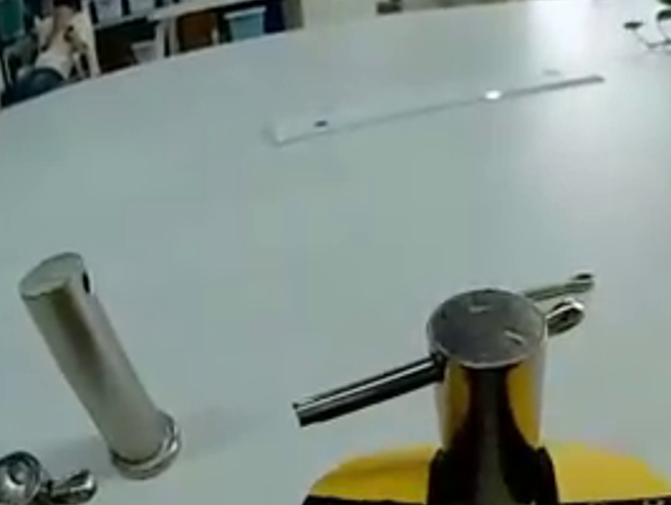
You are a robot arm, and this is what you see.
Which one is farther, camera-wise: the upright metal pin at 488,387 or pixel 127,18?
Pixel 127,18.
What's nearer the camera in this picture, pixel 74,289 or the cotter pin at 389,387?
The cotter pin at 389,387.
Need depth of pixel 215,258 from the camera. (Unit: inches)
9.8 inches.
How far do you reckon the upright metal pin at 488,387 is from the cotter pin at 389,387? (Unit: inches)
0.6 inches.
